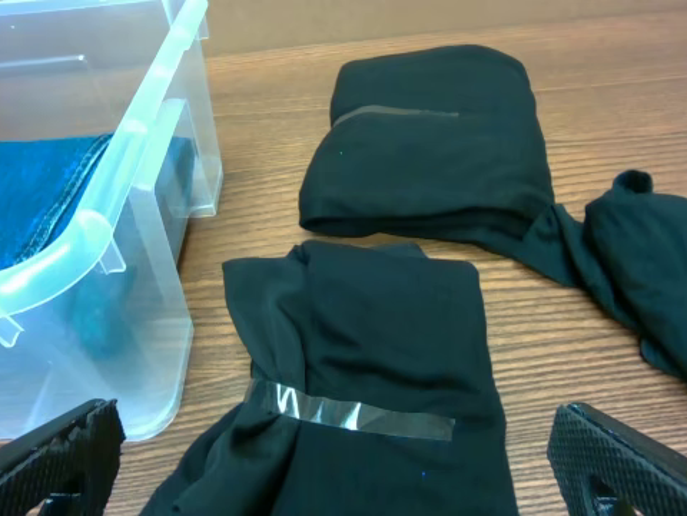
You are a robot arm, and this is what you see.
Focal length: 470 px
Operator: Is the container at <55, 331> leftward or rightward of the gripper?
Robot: Left
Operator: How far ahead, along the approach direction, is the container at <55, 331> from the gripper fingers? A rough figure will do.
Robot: ~6 cm
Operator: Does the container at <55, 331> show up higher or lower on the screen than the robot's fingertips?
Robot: Higher
